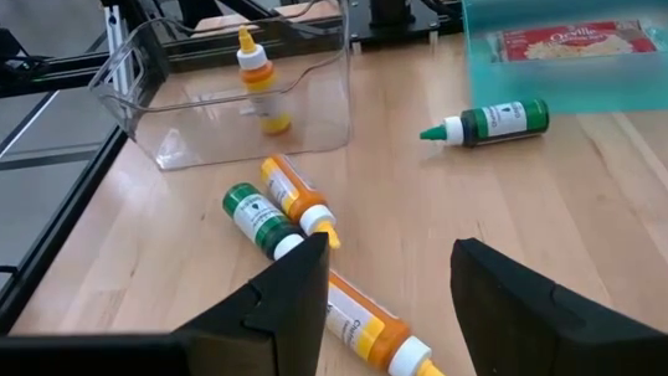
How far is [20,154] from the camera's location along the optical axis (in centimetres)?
215.0

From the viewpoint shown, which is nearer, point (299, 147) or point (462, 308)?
point (462, 308)

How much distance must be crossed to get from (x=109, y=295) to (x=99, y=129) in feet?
7.05

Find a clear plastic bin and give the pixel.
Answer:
[158,122]

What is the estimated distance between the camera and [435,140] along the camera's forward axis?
41.0 cm

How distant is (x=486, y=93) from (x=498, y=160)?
0.07 metres

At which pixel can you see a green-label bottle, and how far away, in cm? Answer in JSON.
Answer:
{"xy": [256, 219], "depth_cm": 34.1}

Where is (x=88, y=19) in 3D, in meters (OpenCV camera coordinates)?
(-1.927, -1.332, 3.242)

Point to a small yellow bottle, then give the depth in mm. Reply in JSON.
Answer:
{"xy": [256, 78], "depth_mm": 445}

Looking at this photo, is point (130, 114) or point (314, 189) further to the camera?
point (130, 114)

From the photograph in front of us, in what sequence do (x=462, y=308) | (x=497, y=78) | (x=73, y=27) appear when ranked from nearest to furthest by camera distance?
(x=462, y=308) < (x=497, y=78) < (x=73, y=27)

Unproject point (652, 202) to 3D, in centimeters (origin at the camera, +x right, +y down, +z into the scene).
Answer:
(25.9, 1.2, 31.1)

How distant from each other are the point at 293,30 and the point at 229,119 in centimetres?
23.2

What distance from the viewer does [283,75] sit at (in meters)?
0.56

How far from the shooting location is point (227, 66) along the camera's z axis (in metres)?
0.61

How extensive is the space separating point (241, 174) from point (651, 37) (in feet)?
1.62

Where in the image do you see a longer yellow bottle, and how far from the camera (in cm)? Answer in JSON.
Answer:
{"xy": [376, 330], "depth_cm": 25.1}

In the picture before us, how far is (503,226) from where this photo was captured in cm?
32.4

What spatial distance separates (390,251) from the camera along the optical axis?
329 mm

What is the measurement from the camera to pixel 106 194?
0.45m

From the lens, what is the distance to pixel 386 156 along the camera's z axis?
1.338 feet
